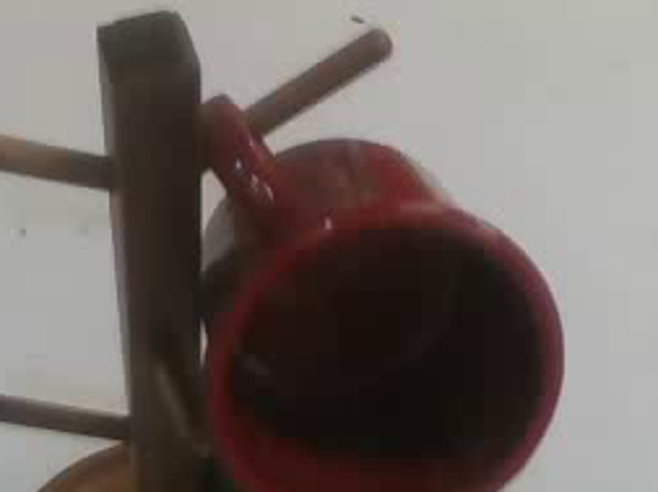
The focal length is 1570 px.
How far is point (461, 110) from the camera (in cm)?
80.8
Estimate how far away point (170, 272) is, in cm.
45.8
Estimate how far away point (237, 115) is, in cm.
42.1
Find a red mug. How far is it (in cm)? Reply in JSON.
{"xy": [386, 339], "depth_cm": 50.4}
